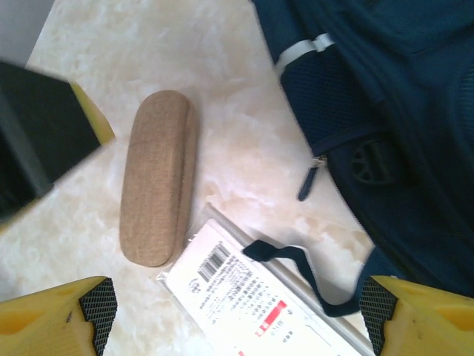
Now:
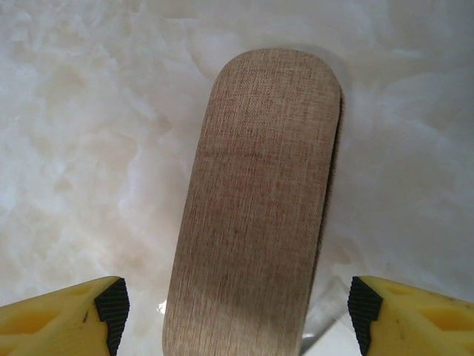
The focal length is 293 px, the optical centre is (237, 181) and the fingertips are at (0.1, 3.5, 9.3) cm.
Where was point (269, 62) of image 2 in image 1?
[153, 98]
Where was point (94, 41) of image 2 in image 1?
[92, 99]
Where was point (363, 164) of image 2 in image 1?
[215, 140]
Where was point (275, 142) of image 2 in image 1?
[153, 134]
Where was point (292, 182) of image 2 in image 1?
[160, 149]
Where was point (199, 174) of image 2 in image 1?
[128, 156]
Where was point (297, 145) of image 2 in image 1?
[161, 133]
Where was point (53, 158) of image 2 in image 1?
[76, 168]
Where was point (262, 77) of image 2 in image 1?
[149, 106]
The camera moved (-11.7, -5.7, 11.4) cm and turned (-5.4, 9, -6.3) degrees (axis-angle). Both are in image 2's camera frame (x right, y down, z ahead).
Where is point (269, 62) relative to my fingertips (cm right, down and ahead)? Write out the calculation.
Same point in image 1: (153, 98)
Lens distortion: small
Corrected for the turn = (153, 98) rotated by (5.4, -9, 6.3) degrees = (109, 49)
Shift in x = 109 − 269 = -160 px
Pixels from centre = 109 − 237 = -128 px
Depth = (focal length × move right − pixels from centre × move ahead) / shift = (293 × (-11.7) − (-128) × 11.4) / (-160) = (-3428.1 − (-1459.2)) / (-160) = -1968.9 / (-160) = 12.3 cm
Right of the camera = (x − centre x) × depth / focal length = (269 − 237) × 12.3 / 293 = 1.3 cm
Down from the camera = (y − centre y) × depth / focal length = (62 − 181) × 12.3 / 293 = -5.0 cm
Offset = (right, down, depth) − fingertips = (1.3, -5.0, 12.3) − (0.1, 3.5, 9.3) = (1.2, -8.5, 3.0) cm
Between the fingers? no
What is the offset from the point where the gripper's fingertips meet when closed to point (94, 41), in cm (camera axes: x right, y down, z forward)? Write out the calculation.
Same point in image 1: (92, 99)
Lens distortion: small
Corrected for the turn = (92, 99) rotated by (5.4, -9, 6.3) degrees = (36, 38)
Shift in x = 36 − 94 = -58 px
Pixels from centre = 36 − 237 = -201 px
Depth = (focal length × move right − pixels from centre × move ahead) / shift = (293 × (-11.7) − (-201) × 11.4) / (-58) = (-3428.1 − (-2291.4)) / (-58) = -1136.7 / (-58) = 19.6 cm
Right of the camera ≈ -9.7 cm
Down from the camera ≈ -9.6 cm
Offset = (right, down, depth) − fingertips = (-9.7, -9.6, 19.6) − (0.1, 3.5, 9.3) = (-9.8, -13.1, 10.3) cm
Between the fingers? no
